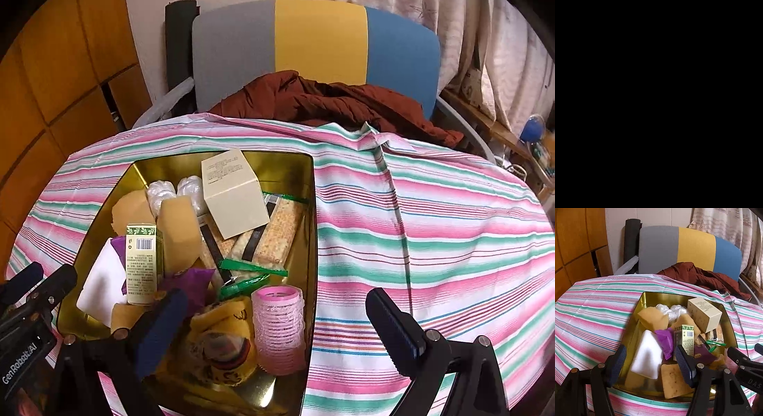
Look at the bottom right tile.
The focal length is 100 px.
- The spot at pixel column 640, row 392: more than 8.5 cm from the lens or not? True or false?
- True.
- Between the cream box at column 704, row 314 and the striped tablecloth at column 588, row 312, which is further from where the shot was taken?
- The striped tablecloth.
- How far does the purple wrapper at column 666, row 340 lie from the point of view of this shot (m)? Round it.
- 0.19 m.
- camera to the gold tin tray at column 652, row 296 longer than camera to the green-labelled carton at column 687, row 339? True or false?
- True.
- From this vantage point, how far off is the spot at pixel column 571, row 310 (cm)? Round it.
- 32 cm.
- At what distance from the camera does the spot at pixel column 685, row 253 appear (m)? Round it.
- 0.79 m.
